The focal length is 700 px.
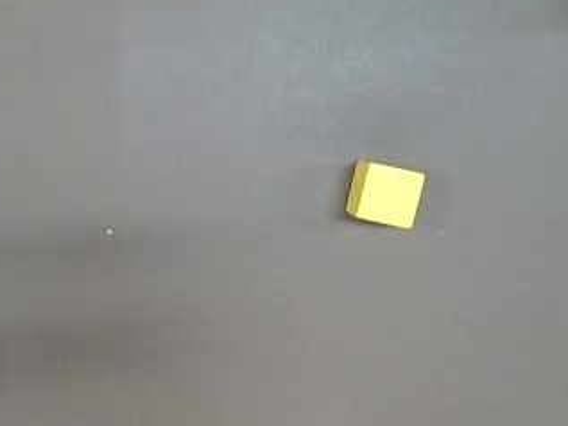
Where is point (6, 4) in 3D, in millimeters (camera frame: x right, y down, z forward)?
(-248, -187, 602)

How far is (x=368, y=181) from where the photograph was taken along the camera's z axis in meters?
0.614

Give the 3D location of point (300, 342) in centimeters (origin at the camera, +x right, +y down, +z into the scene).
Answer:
(1.4, 12.6, 67.1)

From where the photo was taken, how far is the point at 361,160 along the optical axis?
0.656 metres

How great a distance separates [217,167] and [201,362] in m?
0.189

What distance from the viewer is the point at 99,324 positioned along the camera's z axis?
64.6cm

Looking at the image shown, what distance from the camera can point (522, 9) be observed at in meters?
0.655

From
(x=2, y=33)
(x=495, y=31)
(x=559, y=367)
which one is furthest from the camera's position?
(x=559, y=367)

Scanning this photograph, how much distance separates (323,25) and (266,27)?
51 mm

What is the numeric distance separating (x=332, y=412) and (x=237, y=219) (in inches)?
8.41

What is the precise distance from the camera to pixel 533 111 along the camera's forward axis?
0.668 metres

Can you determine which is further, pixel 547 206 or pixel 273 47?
pixel 547 206

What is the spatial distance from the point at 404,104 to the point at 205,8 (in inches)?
7.89

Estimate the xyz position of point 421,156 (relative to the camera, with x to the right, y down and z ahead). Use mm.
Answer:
(125, -52, 662)

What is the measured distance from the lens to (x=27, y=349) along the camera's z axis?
641 millimetres

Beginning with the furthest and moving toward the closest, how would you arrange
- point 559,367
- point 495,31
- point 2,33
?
point 559,367 → point 495,31 → point 2,33

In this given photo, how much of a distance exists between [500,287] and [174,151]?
0.336 meters

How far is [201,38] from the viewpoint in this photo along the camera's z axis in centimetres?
62.6

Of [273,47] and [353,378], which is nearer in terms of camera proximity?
[273,47]

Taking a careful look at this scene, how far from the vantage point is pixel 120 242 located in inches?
25.17

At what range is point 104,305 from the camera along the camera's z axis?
2.116 ft

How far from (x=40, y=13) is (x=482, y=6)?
0.396 meters
